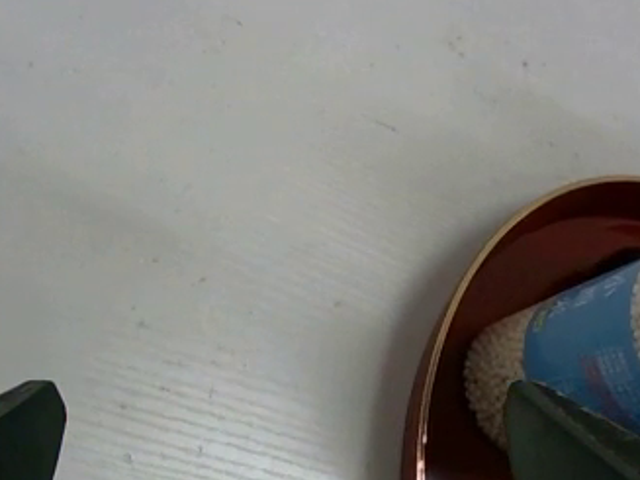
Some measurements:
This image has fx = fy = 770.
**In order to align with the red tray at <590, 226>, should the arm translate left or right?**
right

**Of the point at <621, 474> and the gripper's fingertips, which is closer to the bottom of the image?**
the point at <621, 474>

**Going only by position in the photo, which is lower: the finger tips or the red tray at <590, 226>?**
the finger tips

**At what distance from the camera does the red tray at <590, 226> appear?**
364 mm

